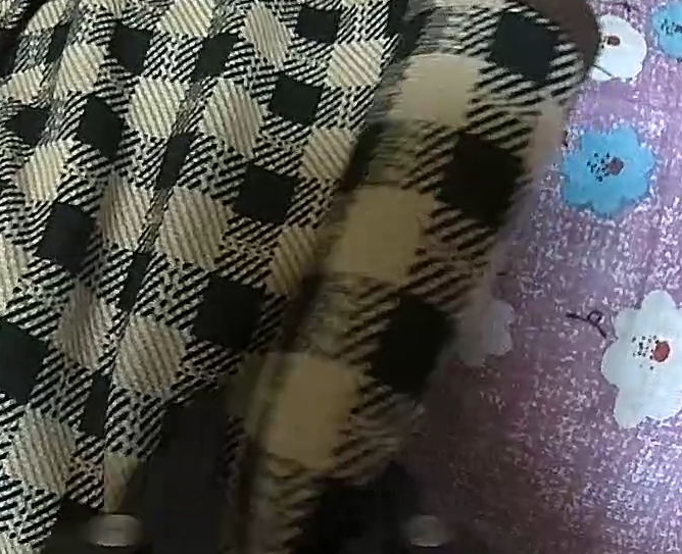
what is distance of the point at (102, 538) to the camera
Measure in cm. about 7.6cm
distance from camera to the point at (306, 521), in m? about 0.089m
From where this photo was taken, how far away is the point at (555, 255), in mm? about 132mm
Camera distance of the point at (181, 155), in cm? about 13.1cm
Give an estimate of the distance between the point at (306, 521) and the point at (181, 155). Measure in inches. about 3.2in
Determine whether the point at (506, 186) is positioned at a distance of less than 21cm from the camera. yes
